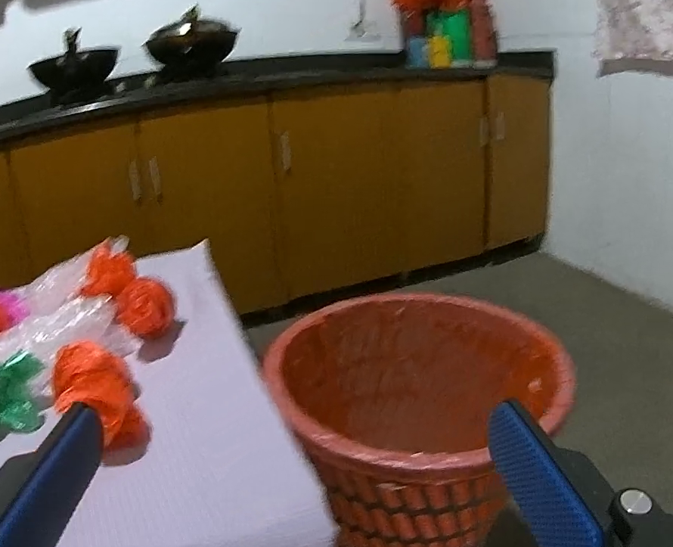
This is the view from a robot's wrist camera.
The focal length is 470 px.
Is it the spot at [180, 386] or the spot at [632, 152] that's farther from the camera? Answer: The spot at [632, 152]
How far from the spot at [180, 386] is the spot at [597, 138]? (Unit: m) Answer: 1.70 m
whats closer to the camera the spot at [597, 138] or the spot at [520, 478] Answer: The spot at [520, 478]
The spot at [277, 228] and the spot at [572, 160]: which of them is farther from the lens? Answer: The spot at [572, 160]
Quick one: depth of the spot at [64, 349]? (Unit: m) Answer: 0.33 m
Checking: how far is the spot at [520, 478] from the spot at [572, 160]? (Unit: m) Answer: 1.86 m
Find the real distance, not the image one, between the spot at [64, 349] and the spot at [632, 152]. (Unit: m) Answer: 1.72 m
